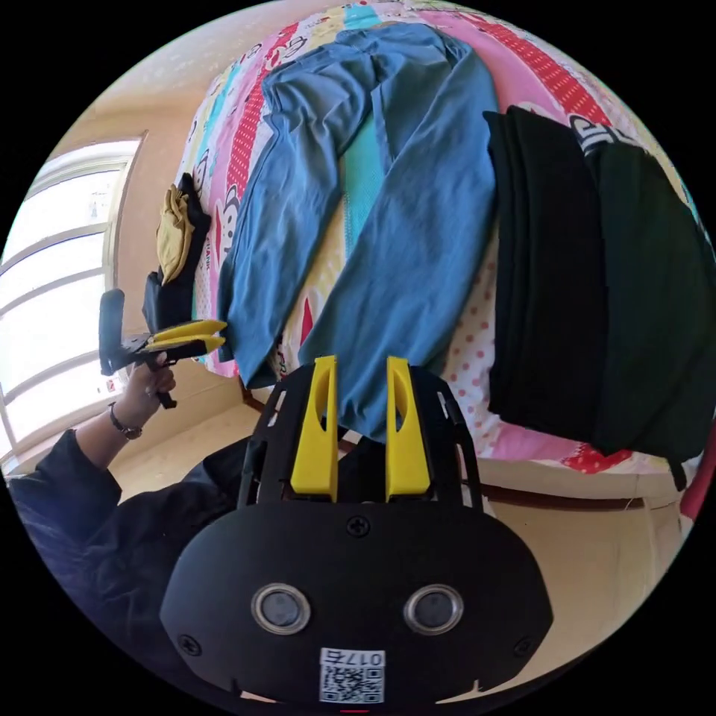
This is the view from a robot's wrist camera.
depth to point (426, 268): 8 in
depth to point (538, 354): 6 in
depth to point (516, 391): 7 in
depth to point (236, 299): 15 in
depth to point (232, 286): 15 in
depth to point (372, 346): 10 in
